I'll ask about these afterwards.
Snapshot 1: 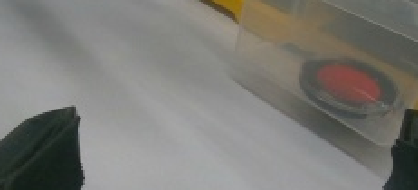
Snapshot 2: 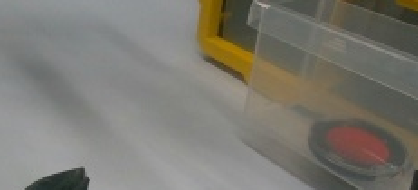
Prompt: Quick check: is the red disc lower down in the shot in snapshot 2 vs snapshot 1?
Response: Yes

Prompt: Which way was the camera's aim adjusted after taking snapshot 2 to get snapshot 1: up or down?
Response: Down

